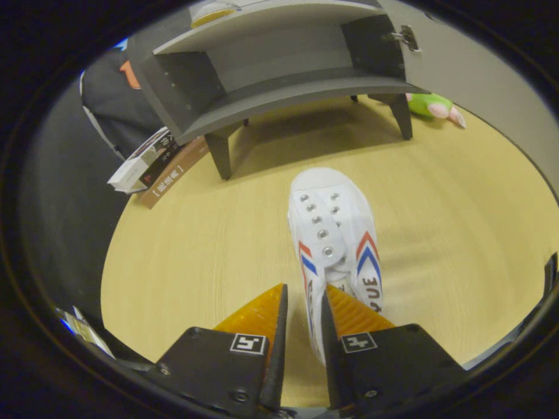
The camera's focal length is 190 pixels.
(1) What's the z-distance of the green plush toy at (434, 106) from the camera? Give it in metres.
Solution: 0.233 m
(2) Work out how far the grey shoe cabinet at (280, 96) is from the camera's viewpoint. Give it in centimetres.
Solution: 22.0 cm
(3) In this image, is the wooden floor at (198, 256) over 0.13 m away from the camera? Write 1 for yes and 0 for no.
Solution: 1
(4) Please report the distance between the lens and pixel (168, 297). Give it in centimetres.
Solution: 21.1 cm
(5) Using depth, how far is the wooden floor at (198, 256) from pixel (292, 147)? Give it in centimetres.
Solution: 27.9 cm
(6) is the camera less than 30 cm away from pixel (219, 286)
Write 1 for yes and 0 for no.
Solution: 1
